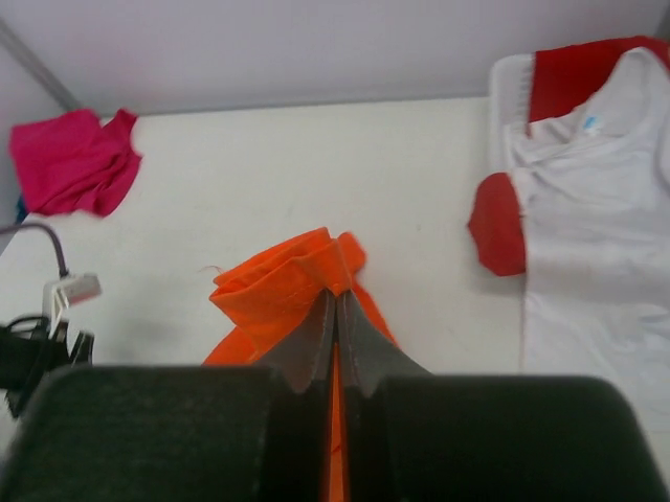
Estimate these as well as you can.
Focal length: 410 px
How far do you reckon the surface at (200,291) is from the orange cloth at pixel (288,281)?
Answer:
53.8 cm
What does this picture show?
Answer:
A dark gripper is at a bright orange cloth on a white surface, with a pink cloth, a white and red bundle of fabric and a black device with a cable around it.
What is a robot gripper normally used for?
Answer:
It is used for grasping and moving objects.
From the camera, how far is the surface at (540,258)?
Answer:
44.0 cm
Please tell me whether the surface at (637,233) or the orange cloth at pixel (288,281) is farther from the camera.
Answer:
The surface at (637,233)
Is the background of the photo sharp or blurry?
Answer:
The background is somewhat blurry.
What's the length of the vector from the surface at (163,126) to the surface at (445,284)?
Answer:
71.4 cm
